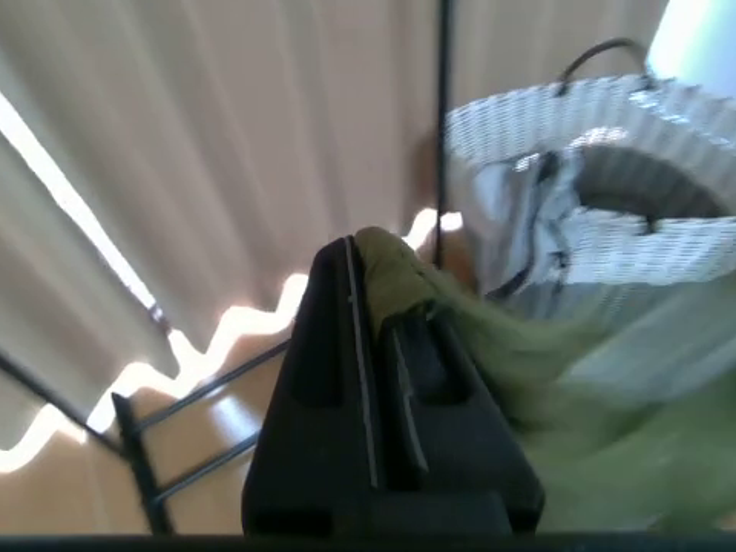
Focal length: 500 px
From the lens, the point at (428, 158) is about 112.8 centimeters away.
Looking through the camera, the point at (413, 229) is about 127.6 centimeters away.
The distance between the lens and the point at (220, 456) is 101.8 centimeters.
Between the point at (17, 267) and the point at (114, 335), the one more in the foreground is the point at (17, 267).
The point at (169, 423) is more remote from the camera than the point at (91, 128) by 37.5 centimeters.
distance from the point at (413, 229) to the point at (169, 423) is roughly 73.1 centimeters
